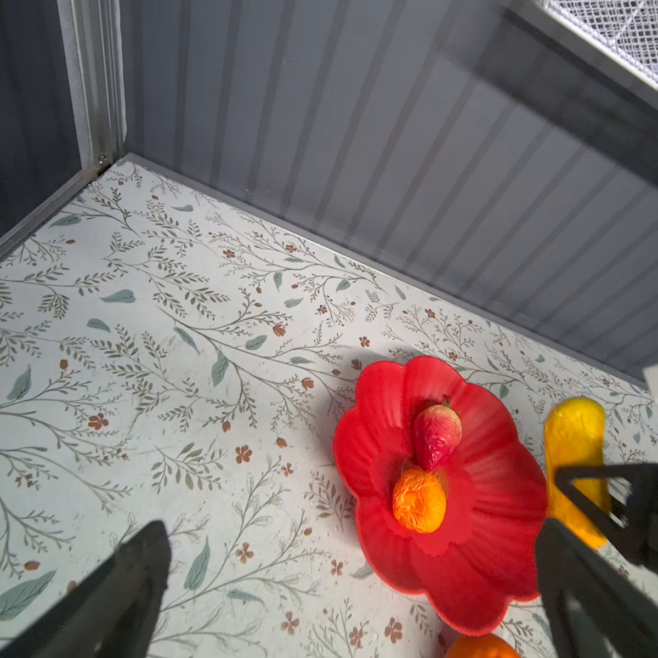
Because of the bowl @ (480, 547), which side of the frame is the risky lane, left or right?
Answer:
right
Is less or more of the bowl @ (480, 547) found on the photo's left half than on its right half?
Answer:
less
